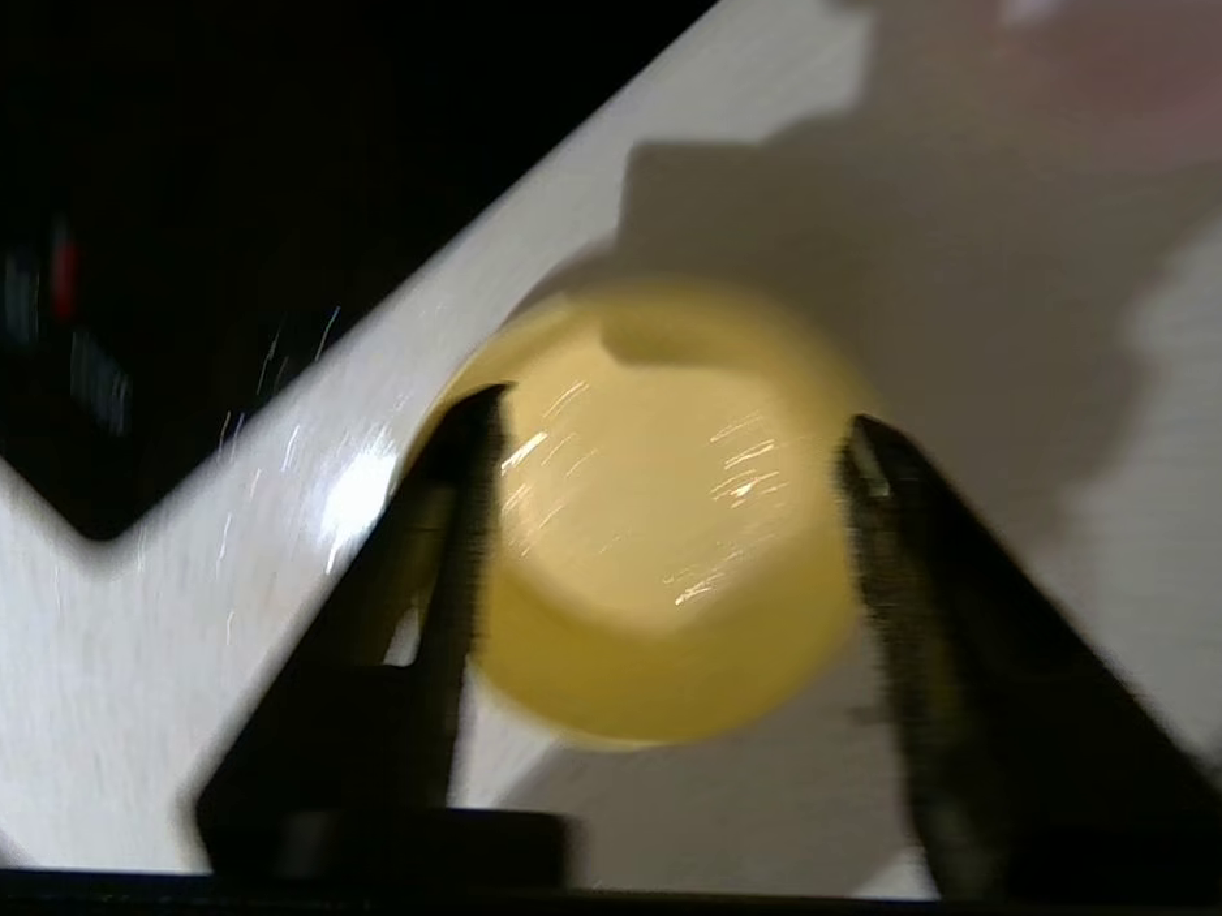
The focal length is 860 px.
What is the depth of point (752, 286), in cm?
25.4
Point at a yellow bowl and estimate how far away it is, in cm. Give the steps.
Position in the image: (670, 611)
Edge pixels: (644, 281), (698, 738)
Size in pixels = sqrt((698 - 644)^2 + (738 - 281)^2) = 460 px
Physical size: about 13.1 cm
Depth = focal length * physical size / size in pixels = 860 * 13.1 / 460 = 24.5 cm
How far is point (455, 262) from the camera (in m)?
0.252
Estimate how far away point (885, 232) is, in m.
0.251
